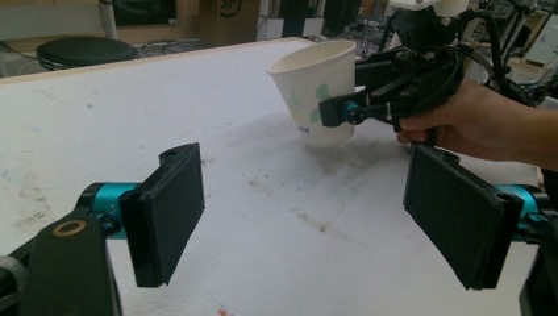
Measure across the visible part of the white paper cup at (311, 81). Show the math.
Actual span: about 10.3 cm
Edge pixels: (311, 46), (311, 145)
Apparent span = 145 - 46 = 99 px
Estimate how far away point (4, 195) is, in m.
0.194
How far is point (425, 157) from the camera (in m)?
0.095
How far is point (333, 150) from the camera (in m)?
0.305
